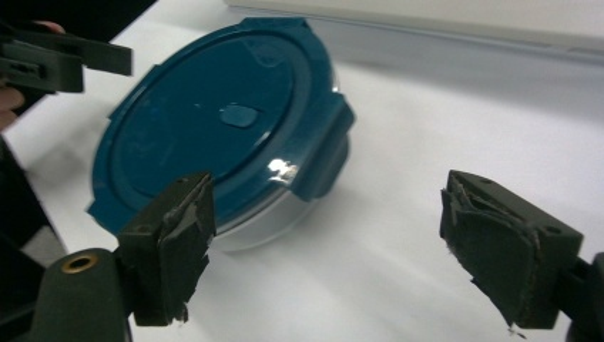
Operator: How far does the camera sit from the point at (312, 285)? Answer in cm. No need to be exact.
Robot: 17
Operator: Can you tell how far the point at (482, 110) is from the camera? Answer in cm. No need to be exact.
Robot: 19
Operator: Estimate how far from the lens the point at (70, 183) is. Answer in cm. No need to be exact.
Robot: 29
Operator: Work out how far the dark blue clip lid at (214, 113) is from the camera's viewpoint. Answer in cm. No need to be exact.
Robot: 16
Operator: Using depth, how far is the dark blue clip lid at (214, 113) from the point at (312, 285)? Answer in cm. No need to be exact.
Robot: 11
